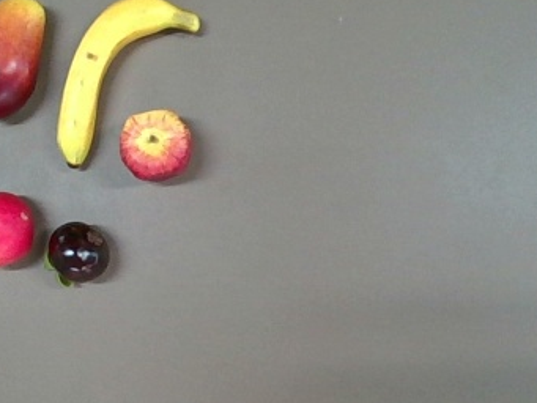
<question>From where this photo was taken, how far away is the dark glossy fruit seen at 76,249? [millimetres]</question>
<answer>590</answer>
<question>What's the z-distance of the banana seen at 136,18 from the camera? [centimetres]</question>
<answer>58.6</answer>
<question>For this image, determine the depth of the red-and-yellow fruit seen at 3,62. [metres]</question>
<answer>0.572</answer>
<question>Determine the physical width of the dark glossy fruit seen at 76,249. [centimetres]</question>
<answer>5.9</answer>
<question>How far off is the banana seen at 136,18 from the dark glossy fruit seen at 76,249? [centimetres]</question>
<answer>23.0</answer>
